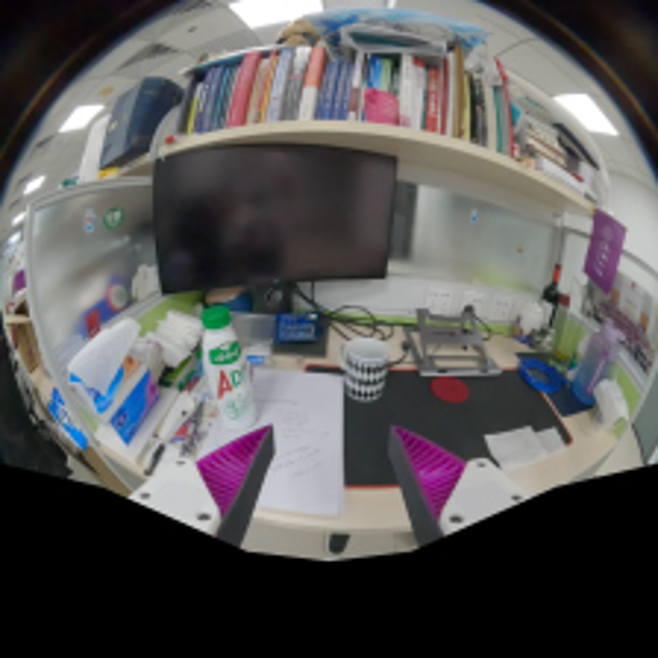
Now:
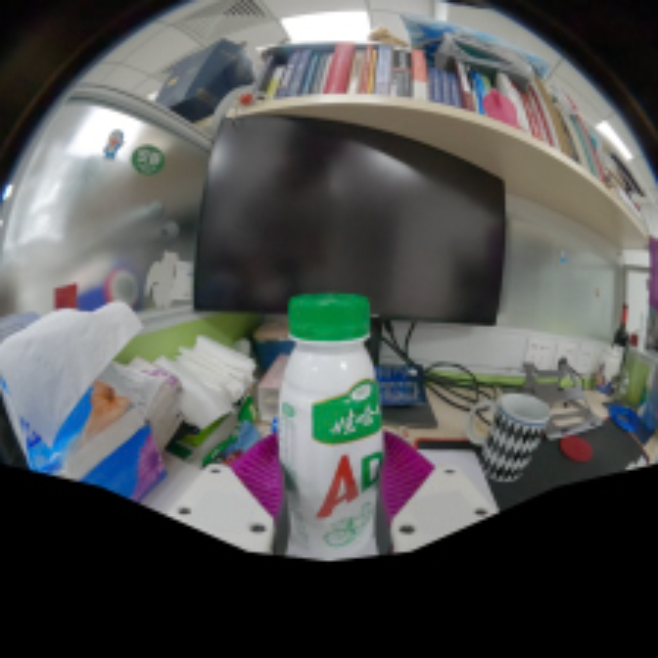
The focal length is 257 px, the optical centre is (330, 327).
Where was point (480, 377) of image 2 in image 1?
[380, 317]
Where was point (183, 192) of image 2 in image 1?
[140, 220]
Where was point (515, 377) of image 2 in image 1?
[417, 318]
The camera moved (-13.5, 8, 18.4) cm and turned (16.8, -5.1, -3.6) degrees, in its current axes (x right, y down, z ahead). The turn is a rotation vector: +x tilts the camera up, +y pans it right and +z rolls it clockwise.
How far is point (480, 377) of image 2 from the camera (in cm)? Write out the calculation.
In image 1: (380, 317)
Lens distortion: too large to triangulate
Estimated depth ≈ 50.8 cm
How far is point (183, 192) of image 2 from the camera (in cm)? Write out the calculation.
In image 1: (140, 220)
Lens distortion: too large to triangulate
Estimated depth ≈ 29.6 cm
